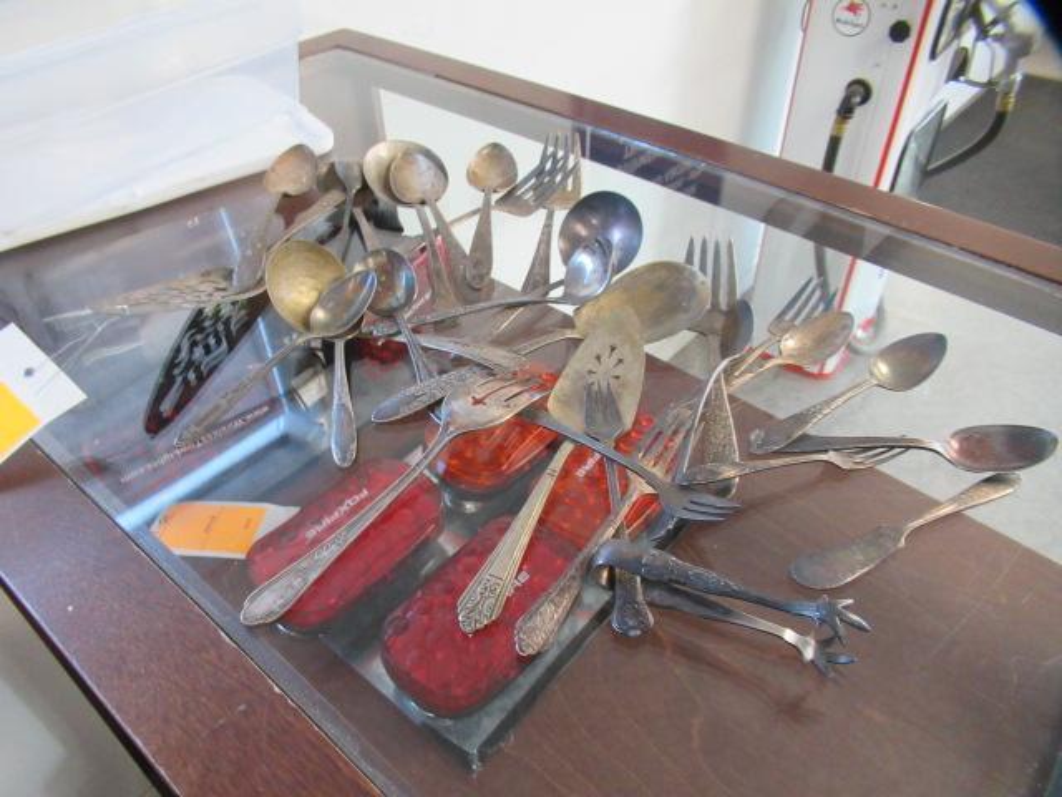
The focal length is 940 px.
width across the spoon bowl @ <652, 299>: 47 mm.
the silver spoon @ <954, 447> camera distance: 507 mm.
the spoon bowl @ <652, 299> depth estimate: 569 mm.
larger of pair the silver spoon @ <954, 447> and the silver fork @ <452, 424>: The silver fork.
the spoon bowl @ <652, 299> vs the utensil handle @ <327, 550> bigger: The utensil handle.
